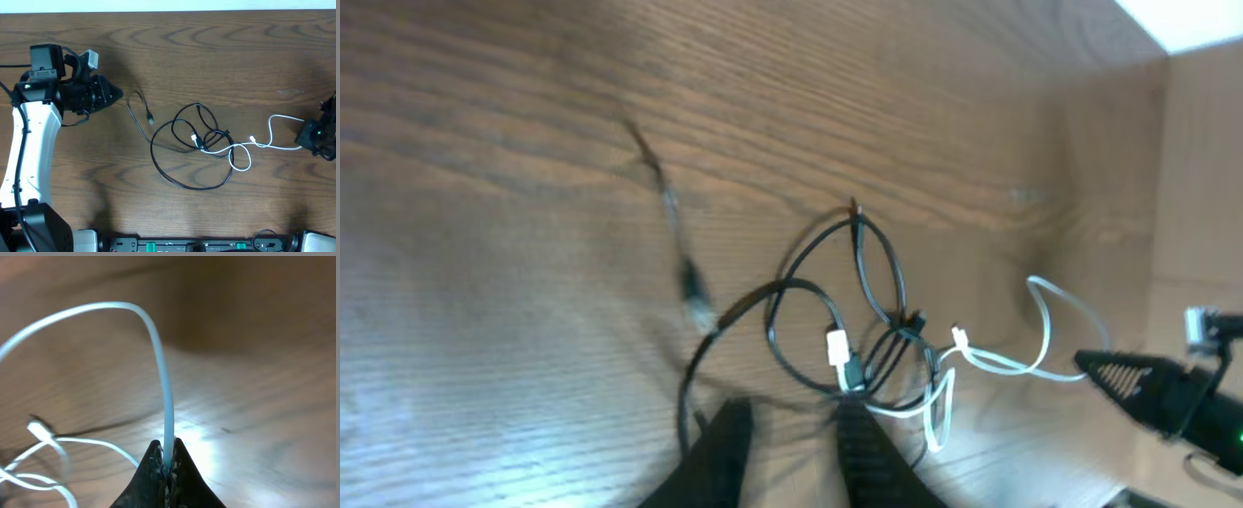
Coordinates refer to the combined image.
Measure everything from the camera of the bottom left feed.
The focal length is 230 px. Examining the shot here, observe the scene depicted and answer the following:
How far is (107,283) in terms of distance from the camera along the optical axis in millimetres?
149

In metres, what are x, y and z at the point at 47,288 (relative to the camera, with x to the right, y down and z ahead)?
(-0.086, -0.066, 0.157)

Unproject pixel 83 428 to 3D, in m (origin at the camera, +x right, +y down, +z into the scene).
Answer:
(-0.067, 0.037, 0.178)

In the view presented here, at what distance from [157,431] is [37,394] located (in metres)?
0.102

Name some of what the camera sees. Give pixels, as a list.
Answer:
- white cable (160, 367)

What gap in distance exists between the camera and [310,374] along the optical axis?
5.57 inches

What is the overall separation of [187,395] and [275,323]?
0.071 meters

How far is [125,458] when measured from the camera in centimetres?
17.7

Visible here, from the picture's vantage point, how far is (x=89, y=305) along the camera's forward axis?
0.155 m

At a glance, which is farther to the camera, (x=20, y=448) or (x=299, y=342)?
(x=20, y=448)

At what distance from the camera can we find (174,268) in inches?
5.54

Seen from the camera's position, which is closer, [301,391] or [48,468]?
[301,391]

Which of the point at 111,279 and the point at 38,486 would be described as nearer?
the point at 111,279

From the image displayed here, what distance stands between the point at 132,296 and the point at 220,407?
9.5cm

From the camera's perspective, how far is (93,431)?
177mm

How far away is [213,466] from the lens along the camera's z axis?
0.544ft

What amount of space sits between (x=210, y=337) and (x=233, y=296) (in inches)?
1.10

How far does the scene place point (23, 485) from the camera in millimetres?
203
